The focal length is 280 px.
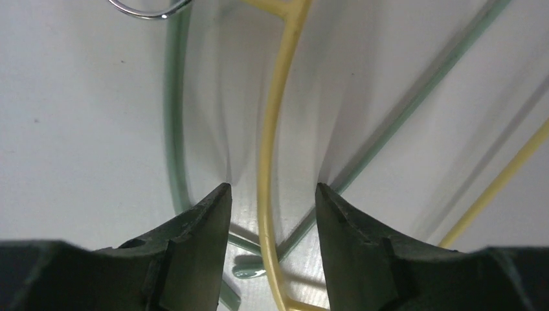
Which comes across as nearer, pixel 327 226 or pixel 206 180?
pixel 327 226

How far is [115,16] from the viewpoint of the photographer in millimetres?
120

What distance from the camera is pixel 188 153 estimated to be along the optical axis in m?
0.146

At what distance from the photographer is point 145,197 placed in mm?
162

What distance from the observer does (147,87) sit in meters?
0.133

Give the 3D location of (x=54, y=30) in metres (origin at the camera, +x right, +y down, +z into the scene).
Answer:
(-0.100, -0.056, 0.124)

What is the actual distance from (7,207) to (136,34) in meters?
0.147

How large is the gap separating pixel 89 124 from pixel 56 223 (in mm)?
81

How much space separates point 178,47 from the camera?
0.404ft

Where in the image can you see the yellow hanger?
(267, 129)

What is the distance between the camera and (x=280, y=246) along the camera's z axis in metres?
0.170

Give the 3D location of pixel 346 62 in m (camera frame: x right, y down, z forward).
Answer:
(0.030, -0.040, 0.121)

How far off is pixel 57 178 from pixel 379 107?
0.182m

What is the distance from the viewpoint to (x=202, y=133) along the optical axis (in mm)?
141

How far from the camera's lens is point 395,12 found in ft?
0.363

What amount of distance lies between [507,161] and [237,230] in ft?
0.481

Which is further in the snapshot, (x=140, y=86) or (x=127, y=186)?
(x=127, y=186)
